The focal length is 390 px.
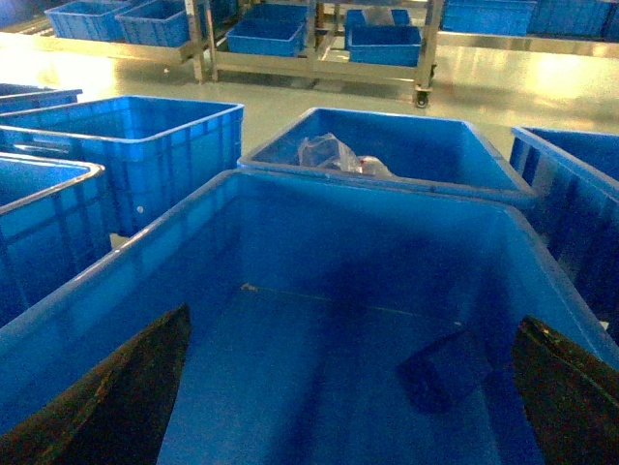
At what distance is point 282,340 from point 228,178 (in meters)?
0.189

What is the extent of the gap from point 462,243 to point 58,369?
379mm

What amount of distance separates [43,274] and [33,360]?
216 millimetres

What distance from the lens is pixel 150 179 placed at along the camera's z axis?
58.7 cm

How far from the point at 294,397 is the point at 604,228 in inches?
15.91

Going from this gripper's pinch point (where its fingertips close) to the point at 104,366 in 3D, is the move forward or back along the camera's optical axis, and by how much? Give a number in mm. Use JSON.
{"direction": "back", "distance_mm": 22}

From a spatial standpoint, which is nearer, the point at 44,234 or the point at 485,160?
the point at 44,234

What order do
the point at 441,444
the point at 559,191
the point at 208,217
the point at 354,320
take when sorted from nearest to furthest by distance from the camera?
the point at 441,444 < the point at 208,217 < the point at 354,320 < the point at 559,191

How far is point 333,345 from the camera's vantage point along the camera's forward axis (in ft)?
1.407

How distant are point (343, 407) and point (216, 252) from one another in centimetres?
20.5

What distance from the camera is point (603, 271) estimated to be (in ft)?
1.500

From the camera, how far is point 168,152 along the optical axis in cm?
62.0

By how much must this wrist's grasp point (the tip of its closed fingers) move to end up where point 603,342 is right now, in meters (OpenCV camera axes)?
(0.152, 0.035, 0.120)

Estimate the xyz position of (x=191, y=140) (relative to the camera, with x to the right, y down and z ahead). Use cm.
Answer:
(-22.4, -17.6, 68.6)

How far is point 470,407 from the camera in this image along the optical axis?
14.17 inches

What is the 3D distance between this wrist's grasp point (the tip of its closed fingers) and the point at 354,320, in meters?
0.372

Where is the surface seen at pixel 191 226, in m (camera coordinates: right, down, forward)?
(-0.117, -0.014, 0.359)

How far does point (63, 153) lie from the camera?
0.570m

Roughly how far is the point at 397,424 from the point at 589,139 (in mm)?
749

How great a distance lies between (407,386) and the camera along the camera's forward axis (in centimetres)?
38.3

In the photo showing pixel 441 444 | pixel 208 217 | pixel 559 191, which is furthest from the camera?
pixel 559 191

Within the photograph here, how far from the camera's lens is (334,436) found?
0.339 m

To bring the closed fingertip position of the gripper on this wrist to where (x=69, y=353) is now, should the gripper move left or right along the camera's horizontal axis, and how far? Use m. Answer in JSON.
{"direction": "left", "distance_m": 0.156}

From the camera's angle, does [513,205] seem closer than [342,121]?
Yes

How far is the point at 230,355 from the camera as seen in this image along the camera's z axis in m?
0.409

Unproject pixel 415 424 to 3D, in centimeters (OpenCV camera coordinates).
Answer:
(8.6, 16.4, 34.8)

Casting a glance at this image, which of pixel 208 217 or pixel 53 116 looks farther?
pixel 53 116
